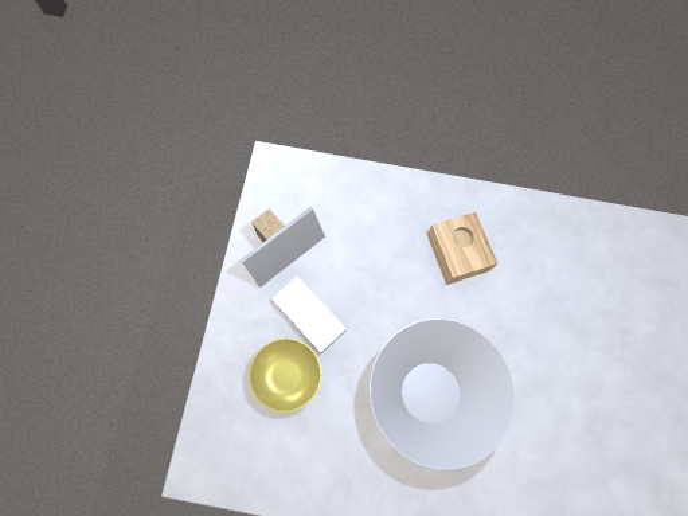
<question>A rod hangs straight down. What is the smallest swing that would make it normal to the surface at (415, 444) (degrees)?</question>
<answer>56</answer>
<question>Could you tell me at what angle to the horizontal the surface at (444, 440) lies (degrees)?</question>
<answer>56</answer>
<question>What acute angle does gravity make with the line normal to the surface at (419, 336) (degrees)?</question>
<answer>56</answer>
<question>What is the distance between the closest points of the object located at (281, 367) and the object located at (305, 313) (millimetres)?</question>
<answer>12</answer>
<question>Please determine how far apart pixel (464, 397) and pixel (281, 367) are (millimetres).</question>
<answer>350</answer>
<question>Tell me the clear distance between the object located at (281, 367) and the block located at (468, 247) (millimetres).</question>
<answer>298</answer>
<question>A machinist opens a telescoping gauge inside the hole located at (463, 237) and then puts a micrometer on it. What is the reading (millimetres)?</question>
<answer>43</answer>
